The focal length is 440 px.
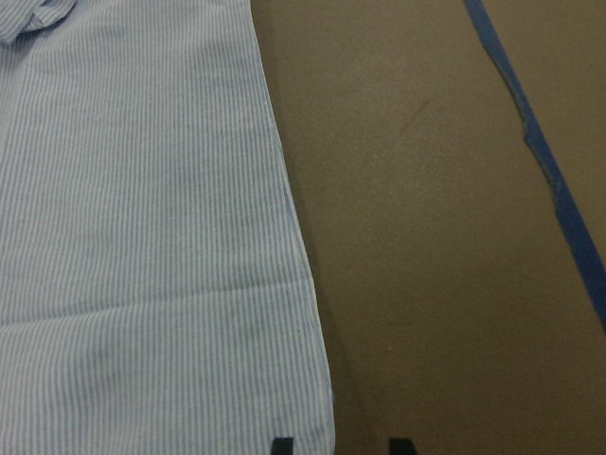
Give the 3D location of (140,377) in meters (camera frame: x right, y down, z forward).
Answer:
(-0.069, 0.064, 0.185)

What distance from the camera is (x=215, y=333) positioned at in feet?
0.620

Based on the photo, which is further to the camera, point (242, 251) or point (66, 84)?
point (66, 84)

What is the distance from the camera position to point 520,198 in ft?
0.652

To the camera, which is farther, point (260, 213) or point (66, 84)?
point (66, 84)

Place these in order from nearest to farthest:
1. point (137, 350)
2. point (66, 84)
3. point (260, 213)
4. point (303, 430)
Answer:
1. point (303, 430)
2. point (137, 350)
3. point (260, 213)
4. point (66, 84)

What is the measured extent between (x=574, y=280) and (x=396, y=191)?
8.3cm

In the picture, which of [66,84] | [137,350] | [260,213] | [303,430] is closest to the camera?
[303,430]

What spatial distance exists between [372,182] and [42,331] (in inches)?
6.62

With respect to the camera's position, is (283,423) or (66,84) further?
(66,84)

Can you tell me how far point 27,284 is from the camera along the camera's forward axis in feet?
0.693

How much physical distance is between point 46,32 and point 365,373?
0.299 meters

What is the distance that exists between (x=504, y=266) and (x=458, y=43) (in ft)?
0.433

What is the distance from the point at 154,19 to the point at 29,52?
0.086m

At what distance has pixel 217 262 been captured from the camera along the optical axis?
0.668ft

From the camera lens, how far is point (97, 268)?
212 mm

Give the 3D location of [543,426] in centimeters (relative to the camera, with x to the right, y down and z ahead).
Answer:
(8.7, 7.3, 16.0)

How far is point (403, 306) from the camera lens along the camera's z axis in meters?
0.185

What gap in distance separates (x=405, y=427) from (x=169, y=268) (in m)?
0.123

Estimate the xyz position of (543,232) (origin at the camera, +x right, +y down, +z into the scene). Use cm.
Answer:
(10.4, 0.3, 19.0)

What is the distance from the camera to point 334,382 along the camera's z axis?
176mm

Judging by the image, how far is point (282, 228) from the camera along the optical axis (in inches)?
8.14

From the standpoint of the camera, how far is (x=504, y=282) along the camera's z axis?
18.4 centimetres
